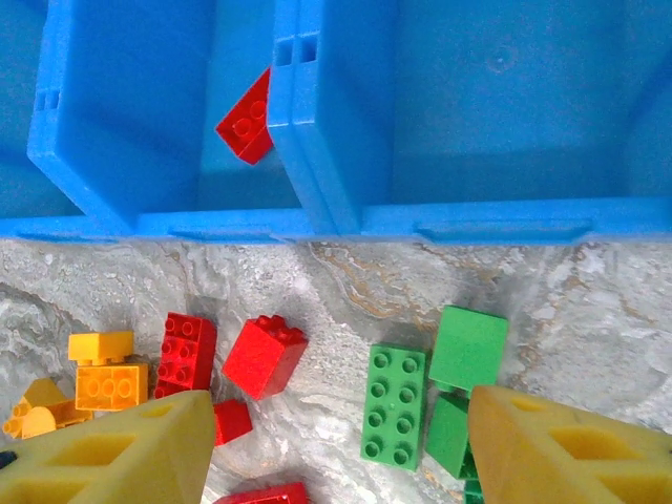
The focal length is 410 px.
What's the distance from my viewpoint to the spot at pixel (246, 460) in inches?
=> Roughly 10.9 in.
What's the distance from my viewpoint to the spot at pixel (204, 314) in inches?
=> Roughly 11.9 in.
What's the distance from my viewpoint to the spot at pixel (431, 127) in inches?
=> Roughly 9.9 in.
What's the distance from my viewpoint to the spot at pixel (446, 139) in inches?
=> Roughly 9.8 in.
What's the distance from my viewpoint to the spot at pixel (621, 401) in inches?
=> Roughly 8.0 in.
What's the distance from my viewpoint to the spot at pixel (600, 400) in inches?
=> Roughly 8.1 in.
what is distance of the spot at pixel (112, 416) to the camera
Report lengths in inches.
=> The spot at pixel (112, 416) sits about 3.0 in away.
